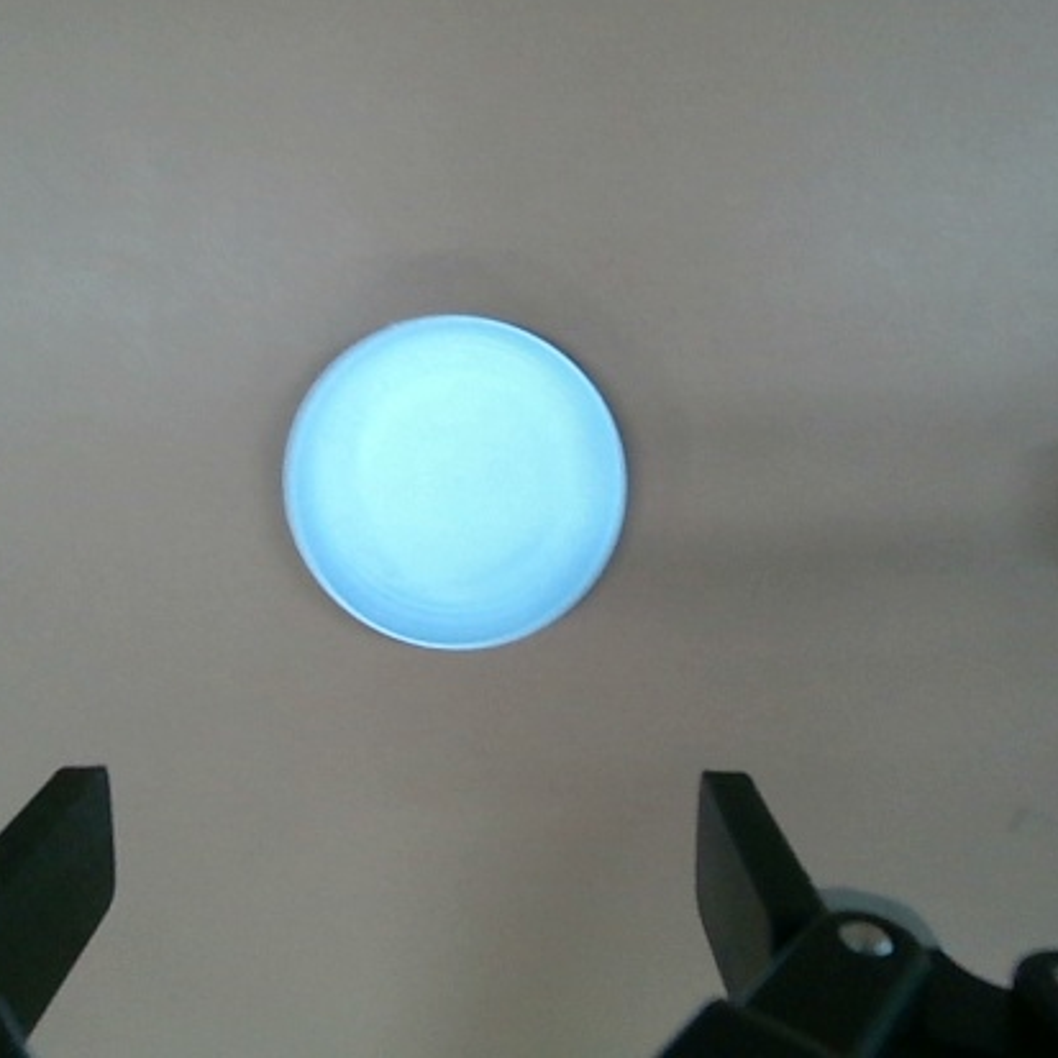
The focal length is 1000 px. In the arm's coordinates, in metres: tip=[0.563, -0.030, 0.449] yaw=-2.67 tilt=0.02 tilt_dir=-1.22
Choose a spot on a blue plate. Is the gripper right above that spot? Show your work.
Blue plate: pixel (454, 482)
Spot straight below the gripper: (449, 504)
Error right in the picture: about 0.003 m
Error up in the picture: about 0.013 m
Picture right, in the arm's axes = (cos(yaw), sin(yaw)) = (cos(-2.67), sin(-2.67)) = (-0.891, -0.454)
Picture up, in the arm's axes = (-sin(yaw), cos(yaw)) = (0.454, -0.891)
Move = error right * picture right + error up * picture up = 0.003 * (-0.891, -0.454) + 0.013 * (0.454, -0.891) = (0.003, -0.013) m
Goal = tip + move = (0.563, -0.030) + (0.003, -0.013) = (0.566, -0.043) m
Length of the move = sqrt(0.003^2 + (-0.013)^2) = 0.013 m
Lined up (within 0.02 m)? 0.013 < 0.02, so yes
